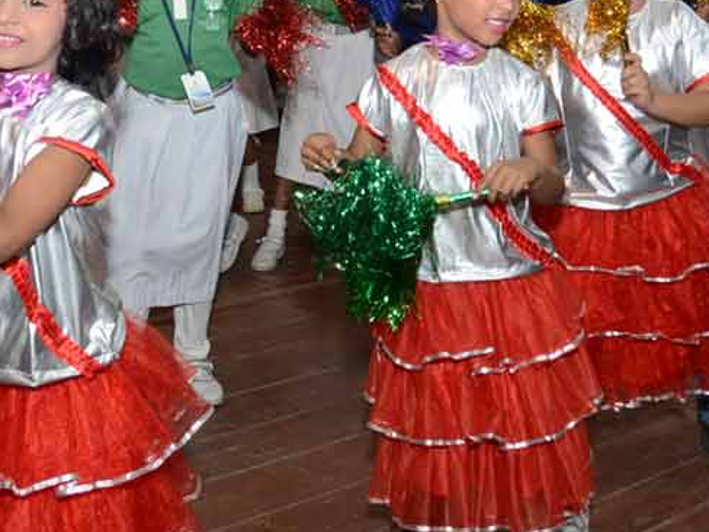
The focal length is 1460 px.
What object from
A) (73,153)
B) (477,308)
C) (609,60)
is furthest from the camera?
(609,60)

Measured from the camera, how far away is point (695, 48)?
3.62 meters

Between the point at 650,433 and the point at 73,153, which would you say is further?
the point at 650,433

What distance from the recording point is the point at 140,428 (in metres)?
2.55

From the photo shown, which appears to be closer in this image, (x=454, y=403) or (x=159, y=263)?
(x=454, y=403)

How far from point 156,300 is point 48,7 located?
2.21m

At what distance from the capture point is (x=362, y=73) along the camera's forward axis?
657 centimetres

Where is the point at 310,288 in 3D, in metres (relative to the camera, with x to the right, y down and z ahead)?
(-0.18, 0.09, 5.93)

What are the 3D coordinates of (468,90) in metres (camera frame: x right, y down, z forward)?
(0.23, -0.36, 2.99)

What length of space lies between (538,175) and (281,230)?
3.45 m

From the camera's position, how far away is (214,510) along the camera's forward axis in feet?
12.4

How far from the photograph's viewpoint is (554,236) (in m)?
3.73

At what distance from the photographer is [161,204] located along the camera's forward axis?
4623 millimetres

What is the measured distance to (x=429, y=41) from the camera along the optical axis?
305 cm

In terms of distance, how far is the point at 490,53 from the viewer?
3065mm

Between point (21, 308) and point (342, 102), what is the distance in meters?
4.21

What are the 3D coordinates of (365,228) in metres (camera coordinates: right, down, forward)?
(0.02, -0.07, 2.76)

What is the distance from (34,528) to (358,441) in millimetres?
1865

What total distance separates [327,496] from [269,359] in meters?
1.23

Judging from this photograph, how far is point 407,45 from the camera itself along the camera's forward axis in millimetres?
3262

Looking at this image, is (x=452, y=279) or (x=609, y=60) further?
(x=609, y=60)

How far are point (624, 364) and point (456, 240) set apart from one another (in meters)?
0.94

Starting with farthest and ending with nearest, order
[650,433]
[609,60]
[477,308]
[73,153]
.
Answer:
1. [650,433]
2. [609,60]
3. [477,308]
4. [73,153]
